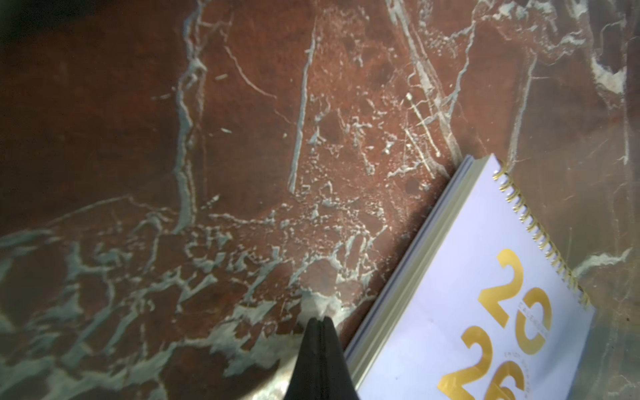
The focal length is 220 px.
Operator: Can you tell how far pixel [292, 187] is from the camera (cm)? Round it.
Robot: ~10 centimetres.
Operator: Can you tell how far pixel [111, 219] is from the camera (cm)? Round it.
Robot: ~7 centimetres.
Operator: Can you tell how far pixel [86, 336] is from the camera (cm)? Round it.
Robot: ~7 centimetres.
Operator: Can you tell how far pixel [196, 204] is from the camera (cm)? Round it.
Robot: ~8 centimetres.
Operator: Can you tell how far pixel [421, 70] is from the camera (cm)? Round it.
Robot: ~12 centimetres.
Operator: Can you tell how far pixel [486, 288] is from the camera (cm)? Round it.
Robot: ~12 centimetres.
Operator: What's the distance to pixel [88, 221] from the camera position (cm)? Round it.
Robot: ~7 centimetres.
